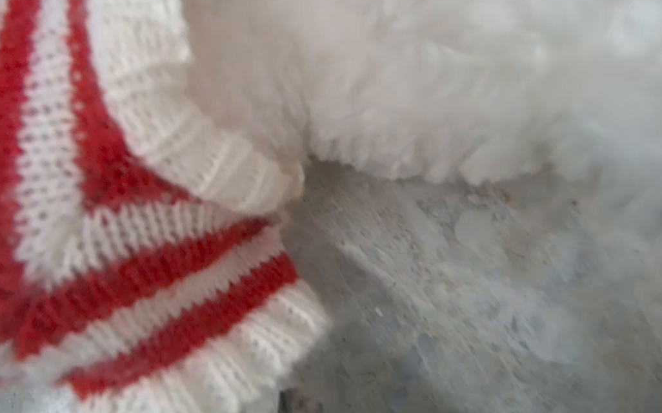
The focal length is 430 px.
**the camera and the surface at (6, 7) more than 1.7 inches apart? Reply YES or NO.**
YES

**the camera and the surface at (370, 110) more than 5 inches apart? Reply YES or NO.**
NO

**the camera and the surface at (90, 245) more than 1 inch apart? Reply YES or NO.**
YES

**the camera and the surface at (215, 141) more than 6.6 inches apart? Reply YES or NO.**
NO

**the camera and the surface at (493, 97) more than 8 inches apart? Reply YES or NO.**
NO

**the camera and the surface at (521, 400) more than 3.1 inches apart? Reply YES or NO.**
YES

